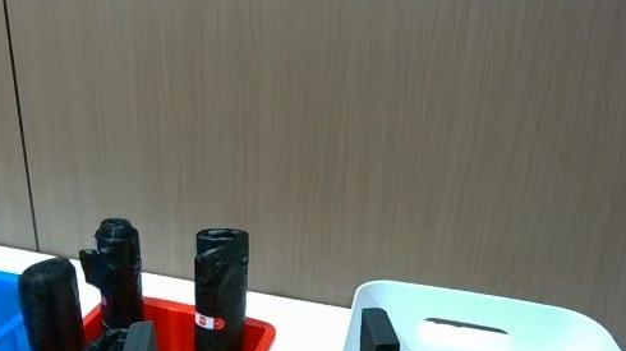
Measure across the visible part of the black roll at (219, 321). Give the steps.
Real span ≈ 4.1 cm
Edge pixels: (196, 321), (243, 321)
Apparent span = 243 − 196 = 47 px
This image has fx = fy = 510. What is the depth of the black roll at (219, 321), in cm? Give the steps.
Distance = focal length × real span / apparent span = 510 × 4.1 / 47 = 44.5 cm
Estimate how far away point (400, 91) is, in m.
0.53
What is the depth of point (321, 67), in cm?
54.3
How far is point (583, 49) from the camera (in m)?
0.46
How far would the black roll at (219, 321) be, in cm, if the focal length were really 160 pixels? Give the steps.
Distance = focal length × real span / apparent span = 160 × 4.1 / 47 = 14.0 cm
